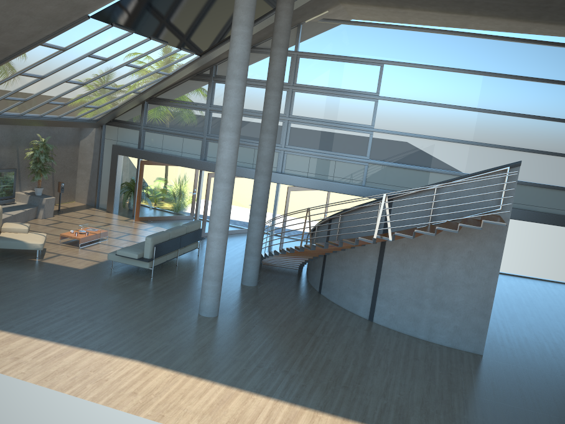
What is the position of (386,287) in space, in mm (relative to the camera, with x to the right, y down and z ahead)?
(2067, 1502, 11084)

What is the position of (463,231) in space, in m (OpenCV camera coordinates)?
(3.33, 0.35, 10.21)

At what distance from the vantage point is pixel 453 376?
9.24 metres

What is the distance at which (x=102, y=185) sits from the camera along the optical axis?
61.8 ft

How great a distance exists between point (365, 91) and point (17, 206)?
34.4 feet

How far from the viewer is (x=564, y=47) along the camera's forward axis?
1444 centimetres

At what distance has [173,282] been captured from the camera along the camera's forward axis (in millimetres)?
12083

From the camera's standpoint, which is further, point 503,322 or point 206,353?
point 503,322

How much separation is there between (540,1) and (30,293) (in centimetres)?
1230

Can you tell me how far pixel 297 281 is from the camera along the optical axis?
1344 centimetres

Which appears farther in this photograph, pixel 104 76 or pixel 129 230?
pixel 129 230

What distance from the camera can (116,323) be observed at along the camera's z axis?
9.47 metres

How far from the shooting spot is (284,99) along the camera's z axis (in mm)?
15904

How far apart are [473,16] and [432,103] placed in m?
2.43

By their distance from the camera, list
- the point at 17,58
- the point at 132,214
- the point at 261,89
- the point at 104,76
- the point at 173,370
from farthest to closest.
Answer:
the point at 132,214 → the point at 261,89 → the point at 104,76 → the point at 17,58 → the point at 173,370

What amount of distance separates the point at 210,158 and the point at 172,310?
7.35 metres

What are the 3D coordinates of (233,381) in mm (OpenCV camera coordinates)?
(-706, 2451, 8001)

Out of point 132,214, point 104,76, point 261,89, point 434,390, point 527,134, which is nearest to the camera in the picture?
point 434,390

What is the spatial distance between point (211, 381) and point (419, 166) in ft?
31.5

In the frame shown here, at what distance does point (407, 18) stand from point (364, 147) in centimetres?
396

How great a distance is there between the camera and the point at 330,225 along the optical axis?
12.5 metres

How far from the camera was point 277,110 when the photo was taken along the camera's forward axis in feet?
39.3

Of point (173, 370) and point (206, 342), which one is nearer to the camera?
point (173, 370)
